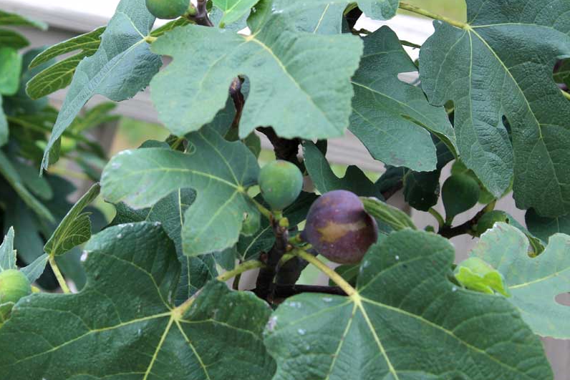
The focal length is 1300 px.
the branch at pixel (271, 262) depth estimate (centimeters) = 77.0
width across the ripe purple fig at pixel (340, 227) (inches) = 1.6
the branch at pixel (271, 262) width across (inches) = 0.5
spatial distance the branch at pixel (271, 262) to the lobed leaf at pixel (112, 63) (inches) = 6.1
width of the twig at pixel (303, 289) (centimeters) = 0.5
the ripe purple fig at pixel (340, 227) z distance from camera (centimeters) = 72.3
